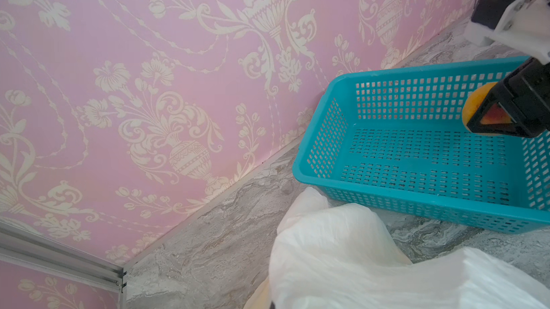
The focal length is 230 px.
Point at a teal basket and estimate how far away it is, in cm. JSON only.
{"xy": [391, 153], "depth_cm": 45.8}
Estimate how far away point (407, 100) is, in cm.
45.8
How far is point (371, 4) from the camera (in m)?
0.51
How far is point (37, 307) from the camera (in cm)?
40.3
